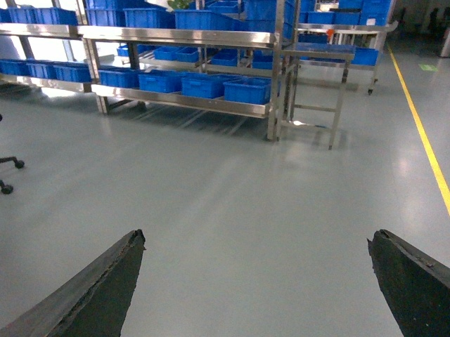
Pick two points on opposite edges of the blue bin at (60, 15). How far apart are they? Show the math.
Actual size ≈ 37.4 cm
Endpoints: (36, 15), (76, 16)
Size in the image = √((76 - 36)² + (16 - 15)²) = 40 px
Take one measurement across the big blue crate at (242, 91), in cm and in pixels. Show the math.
Actual size ≈ 38.8 cm
Endpoints: (224, 91), (270, 91)
Size in the image = 270 - 224 = 46 px
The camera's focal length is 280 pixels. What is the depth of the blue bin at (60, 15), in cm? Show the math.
Distance from the camera = focal length · actual size / size in the image = 280 · 37.4 / 40 = 261.8 cm
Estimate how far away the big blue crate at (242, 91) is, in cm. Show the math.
Distance from the camera = focal length · actual size / size in the image = 280 · 38.8 / 46 = 236.2 cm
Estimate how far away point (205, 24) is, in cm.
221.6
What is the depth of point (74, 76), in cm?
292.5
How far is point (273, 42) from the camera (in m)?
2.106
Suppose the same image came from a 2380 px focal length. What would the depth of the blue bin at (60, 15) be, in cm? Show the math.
Distance from the camera = focal length · actual size / size in the image = 2380 · 37.4 / 40 = 2225.3 cm
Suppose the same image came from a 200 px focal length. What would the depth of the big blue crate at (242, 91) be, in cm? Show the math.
Distance from the camera = focal length · actual size / size in the image = 200 · 38.8 / 46 = 168.7 cm
